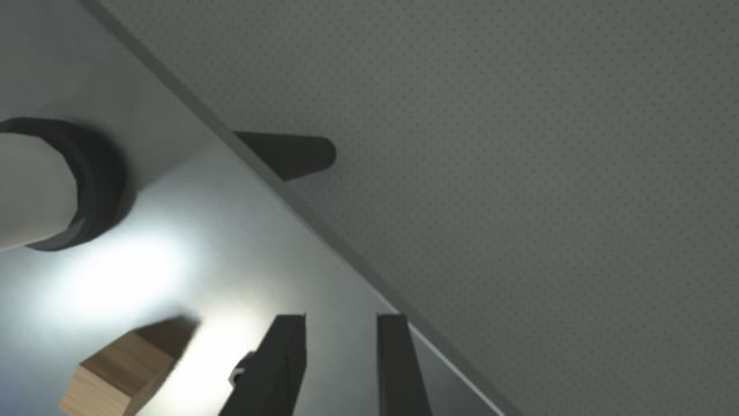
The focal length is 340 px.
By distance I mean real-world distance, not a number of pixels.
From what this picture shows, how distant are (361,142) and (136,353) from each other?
2.340 feet

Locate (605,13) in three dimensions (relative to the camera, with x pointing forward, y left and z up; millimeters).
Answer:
(760, -532, 439)

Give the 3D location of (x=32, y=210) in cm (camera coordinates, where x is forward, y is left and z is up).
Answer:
(19.2, 19.2, -0.2)

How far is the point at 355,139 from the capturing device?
0.885 m

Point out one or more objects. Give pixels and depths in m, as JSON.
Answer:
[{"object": "block", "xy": [117, 379], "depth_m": 0.221}]

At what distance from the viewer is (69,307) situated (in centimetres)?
25.9

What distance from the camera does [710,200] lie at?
0.804 m

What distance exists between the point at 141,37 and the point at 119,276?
93.7cm

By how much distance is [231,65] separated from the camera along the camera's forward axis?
0.890 metres

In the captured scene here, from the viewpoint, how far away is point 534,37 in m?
0.787

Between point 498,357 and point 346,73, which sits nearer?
point 346,73

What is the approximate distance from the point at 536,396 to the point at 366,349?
0.970 metres

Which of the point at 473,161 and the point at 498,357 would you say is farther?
the point at 498,357

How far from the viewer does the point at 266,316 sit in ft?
0.783

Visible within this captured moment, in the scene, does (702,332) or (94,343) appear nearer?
(94,343)

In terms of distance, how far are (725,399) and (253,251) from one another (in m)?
1.302

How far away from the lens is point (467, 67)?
2.684ft

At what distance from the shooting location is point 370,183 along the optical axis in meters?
0.902
